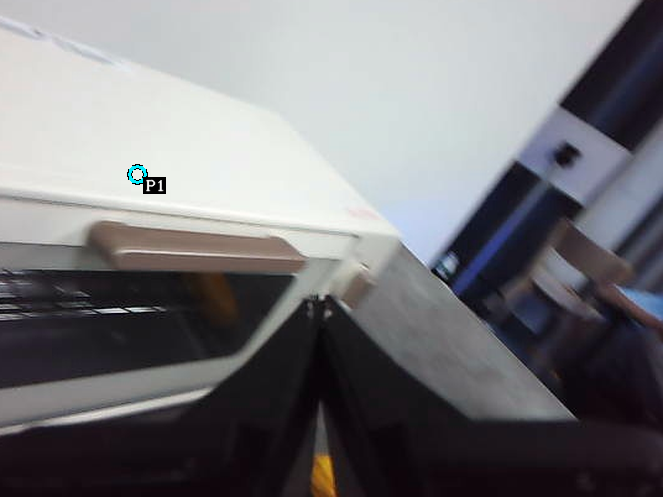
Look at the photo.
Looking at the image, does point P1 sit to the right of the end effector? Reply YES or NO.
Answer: NO
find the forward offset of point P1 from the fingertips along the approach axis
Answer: about 6.9 in
